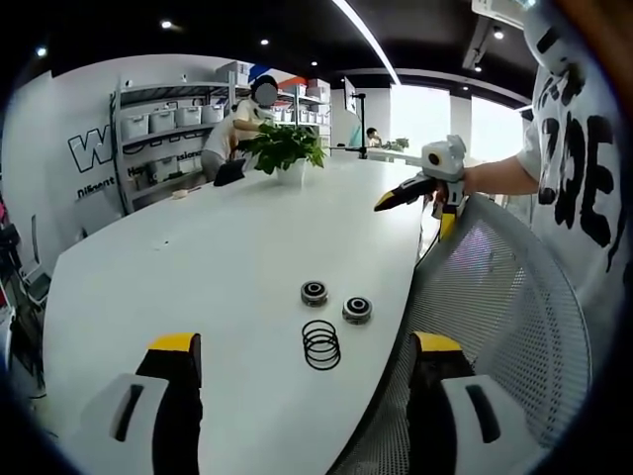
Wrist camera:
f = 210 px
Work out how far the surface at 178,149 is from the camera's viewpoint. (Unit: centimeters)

roughly 214.5 centimeters

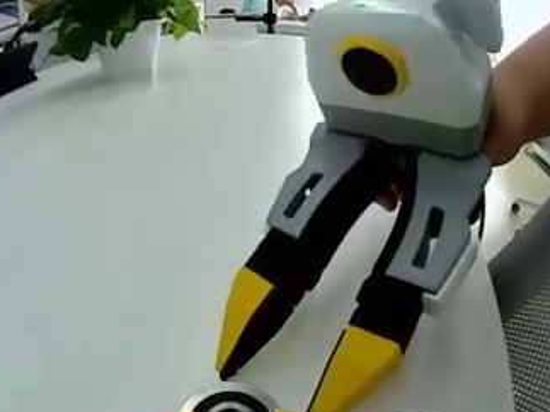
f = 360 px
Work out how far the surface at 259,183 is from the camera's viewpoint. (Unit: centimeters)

roughly 31.3 centimeters

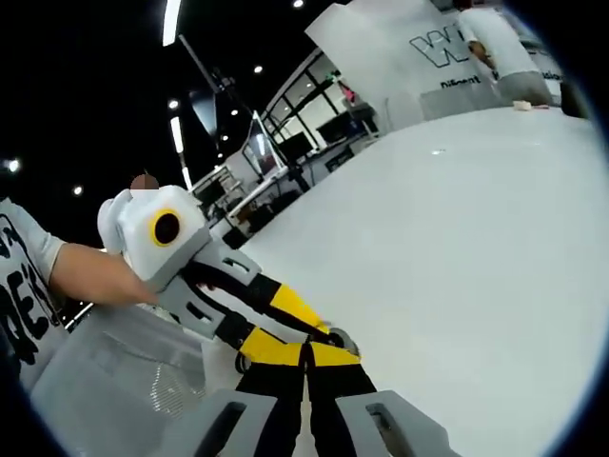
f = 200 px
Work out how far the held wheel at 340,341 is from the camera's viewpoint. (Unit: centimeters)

roughly 13.0 centimeters

